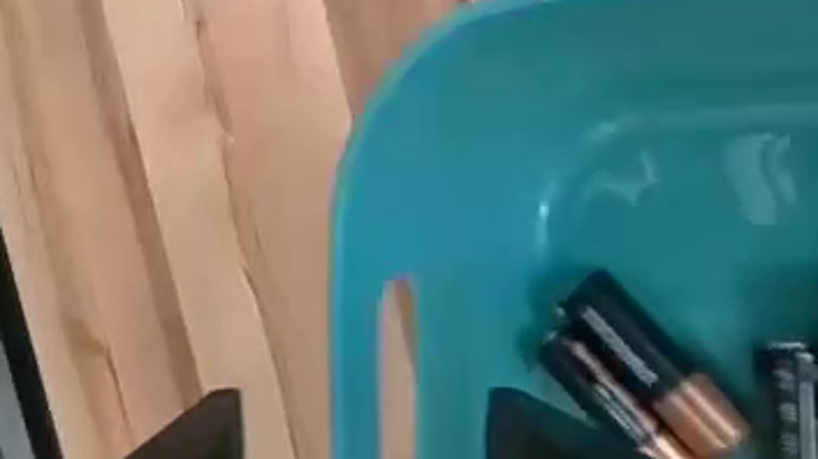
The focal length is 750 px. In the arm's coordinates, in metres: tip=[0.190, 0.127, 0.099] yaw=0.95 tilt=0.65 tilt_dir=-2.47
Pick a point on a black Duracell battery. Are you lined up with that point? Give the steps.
Black Duracell battery: at (791, 374)
Spot straight below the gripper: (571, 306)
Offset right in the picture ≈ 0.046 m
Offset up in the picture ≈ -0.010 m
Picture right, in the arm's axes = (cos(yaw), sin(yaw)) = (cos(0.95), sin(0.95)) = (0.582, 0.813)
Picture up, in the arm's axes = (-sin(yaw), cos(yaw)) = (-0.813, 0.582)
Move = offset right × picture right + offset up × picture up = 0.046 × (0.582, 0.813) + (-0.010) × (-0.813, 0.582) = (0.035, 0.032) m
New position = tip + move = (0.190, 0.127) + (0.035, 0.032) = (0.225, 0.159) m
Distance to move = √(0.035² + 0.032²) = 0.047 m
Lined up (within 0.02 m)? 0.047 ≥ 0.02, so no
